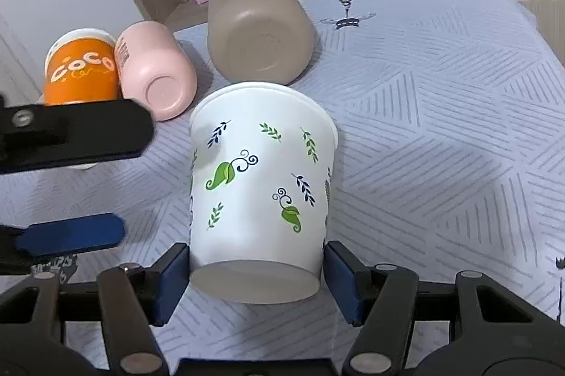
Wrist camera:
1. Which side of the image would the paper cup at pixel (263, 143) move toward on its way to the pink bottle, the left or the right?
left
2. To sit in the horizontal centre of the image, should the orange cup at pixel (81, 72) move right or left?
right
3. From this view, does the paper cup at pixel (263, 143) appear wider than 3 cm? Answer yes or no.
Yes
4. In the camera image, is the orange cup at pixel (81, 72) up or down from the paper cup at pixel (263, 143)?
up
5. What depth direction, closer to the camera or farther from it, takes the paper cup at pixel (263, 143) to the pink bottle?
farther
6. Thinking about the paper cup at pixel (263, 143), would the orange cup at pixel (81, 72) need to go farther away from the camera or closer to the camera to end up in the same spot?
closer
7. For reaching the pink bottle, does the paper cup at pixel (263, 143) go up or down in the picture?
up
